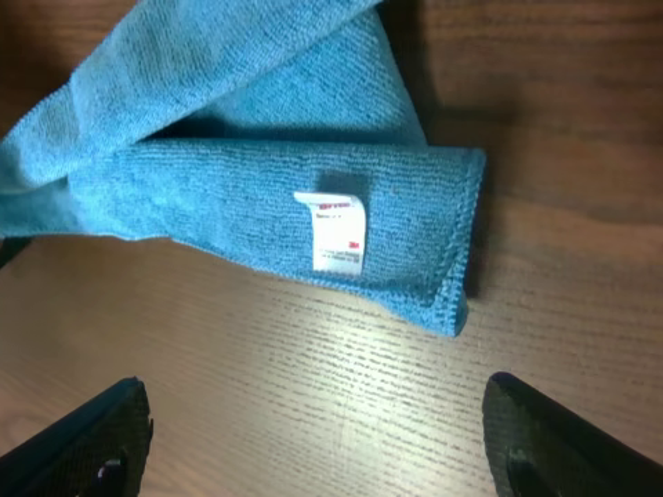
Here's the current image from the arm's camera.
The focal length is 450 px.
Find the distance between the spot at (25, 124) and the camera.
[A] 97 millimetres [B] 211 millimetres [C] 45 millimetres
B
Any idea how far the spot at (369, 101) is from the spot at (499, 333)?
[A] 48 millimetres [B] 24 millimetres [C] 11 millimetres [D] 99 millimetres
D
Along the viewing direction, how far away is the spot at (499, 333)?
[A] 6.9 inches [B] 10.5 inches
A
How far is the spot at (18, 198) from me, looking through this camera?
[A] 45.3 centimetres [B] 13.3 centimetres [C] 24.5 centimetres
C
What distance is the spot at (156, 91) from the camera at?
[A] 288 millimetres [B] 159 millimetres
B
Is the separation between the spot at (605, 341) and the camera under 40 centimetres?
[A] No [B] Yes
B
